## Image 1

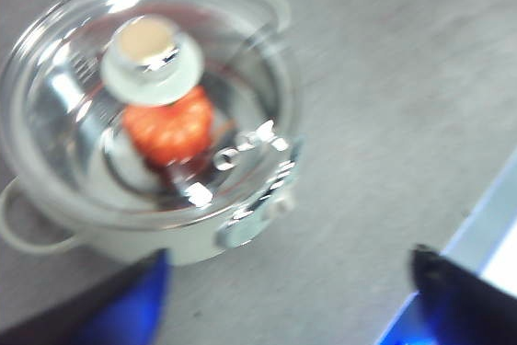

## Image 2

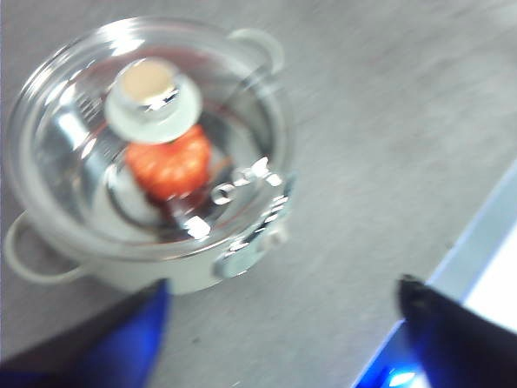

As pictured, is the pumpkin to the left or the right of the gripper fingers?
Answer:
Left.
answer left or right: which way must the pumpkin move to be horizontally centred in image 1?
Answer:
Right.
